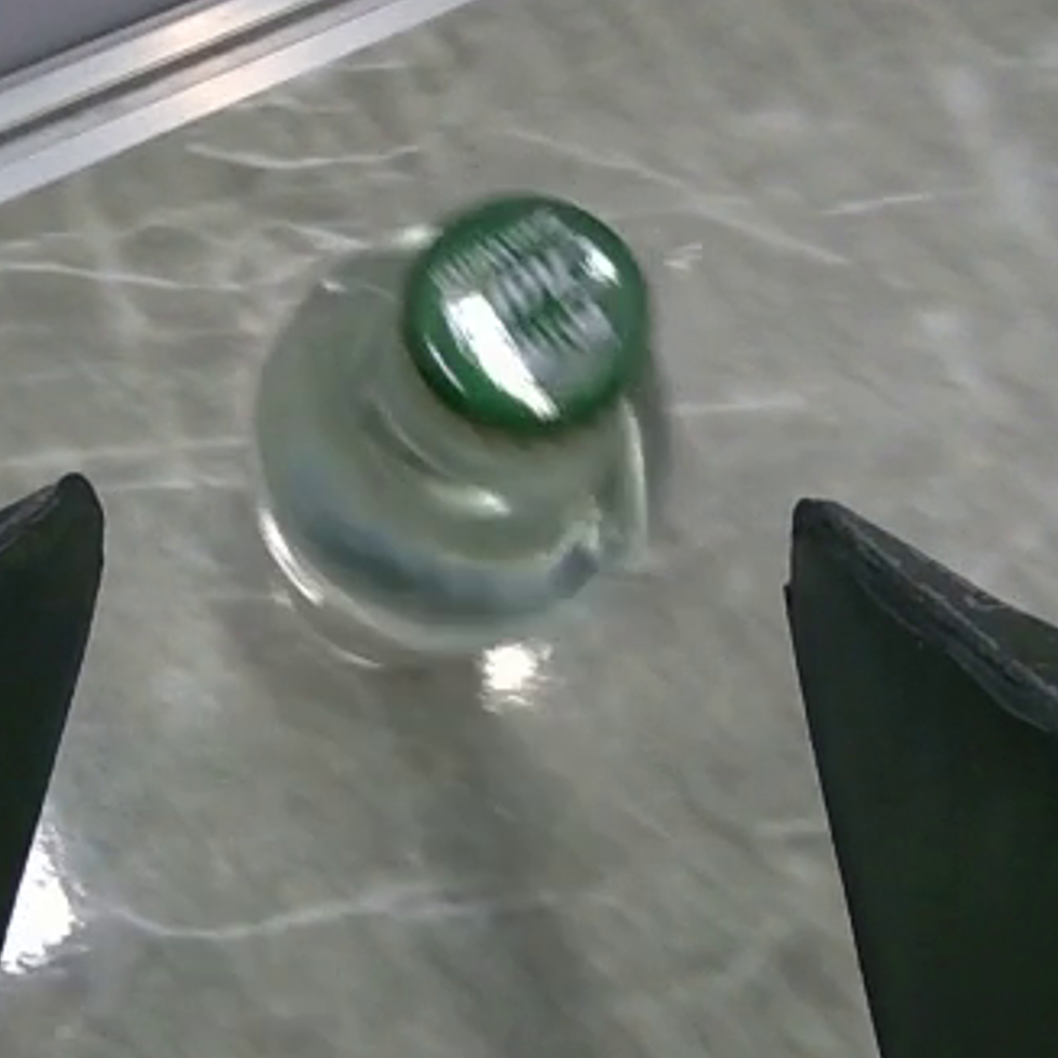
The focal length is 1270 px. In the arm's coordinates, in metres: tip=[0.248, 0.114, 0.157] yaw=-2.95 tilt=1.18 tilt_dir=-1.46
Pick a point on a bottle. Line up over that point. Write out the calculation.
Bottle: at (464, 415)
Going straight down, the gripper lands at: (440, 524)
Offset right in the picture ≈ -0.001 m
Offset up in the picture ≈ 0.008 m
Picture right, in the arm's axes = (cos(yaw), sin(yaw)) = (cos(-2.95), sin(-2.95)) = (-0.982, -0.190)
Picture up, in the arm's axes = (-sin(yaw), cos(yaw)) = (0.190, -0.982)
Move = offset right * picture right + offset up * picture up = -0.001 * (-0.982, -0.190) + 0.008 * (0.190, -0.982) = (0.003, -0.008) m
New position = tip + move = (0.248, 0.114) + (0.003, -0.008) = (0.251, 0.106) m
Length of the move = sqrt(0.003^2 + (-0.008)^2) = 0.009 m
Lined up before moving (within 0.02 m)? 0.009 < 0.02, so yes
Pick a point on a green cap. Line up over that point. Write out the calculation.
Green cap: at (529, 325)
Going straight down, the gripper lands at: (440, 524)
Offset right in the picture ≈ 0.004 m
Offset up in the picture ≈ 0.016 m
Picture right, in the arm's axes = (cos(yaw), sin(yaw)) = (cos(-2.95), sin(-2.95)) = (-0.982, -0.190)
Picture up, in the arm's axes = (-sin(yaw), cos(yaw)) = (0.190, -0.982)
Move = offset right * picture right + offset up * picture up = 0.004 * (-0.982, -0.190) + 0.016 * (0.190, -0.982) = (-0.001, -0.016) m
New position = tip + move = (0.248, 0.114) + (-0.001, -0.016) = (0.247, 0.098) m
Length of the move = sqrt((-0.001)^2 + (-0.016)^2) = 0.016 m
Lined up before moving (within 0.02 m)? 0.016 < 0.02, so yes
